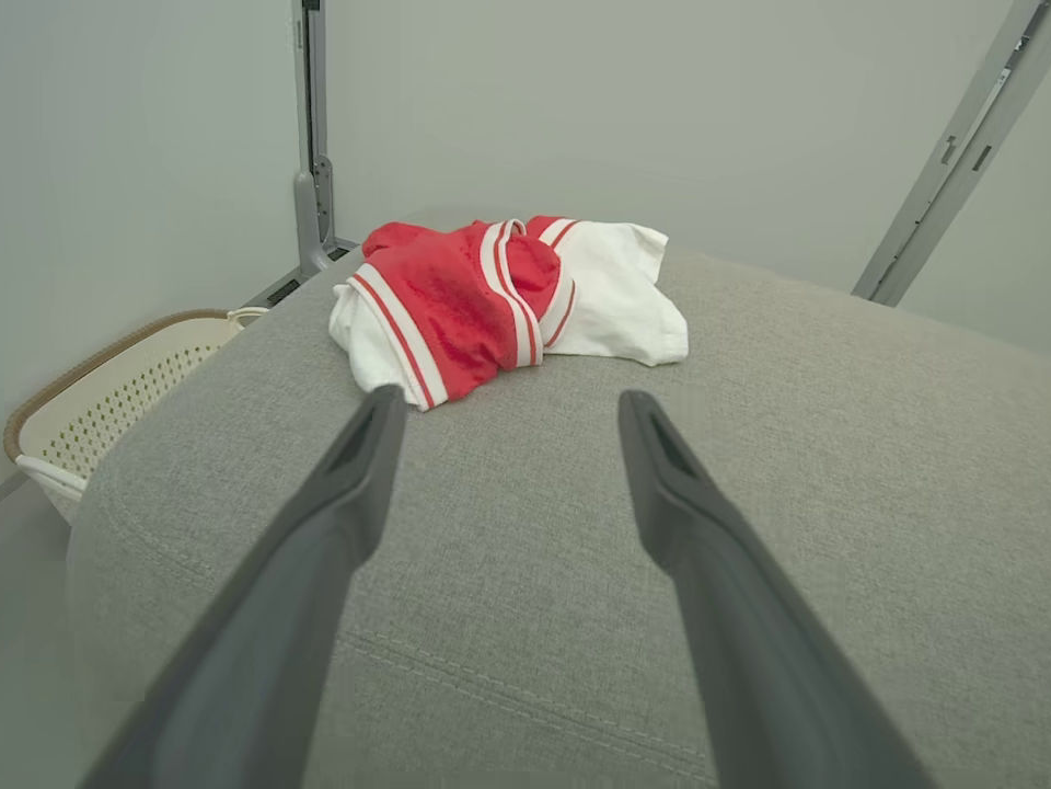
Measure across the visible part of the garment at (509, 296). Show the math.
Physical size ≈ 23.6 cm
Opposite edges: (331, 332), (658, 267)
Size in pixels = √((658 - 331)² + (332 - 267)²) = 333 px
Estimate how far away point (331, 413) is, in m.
0.299
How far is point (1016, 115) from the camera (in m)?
0.685
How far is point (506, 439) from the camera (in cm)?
29.7
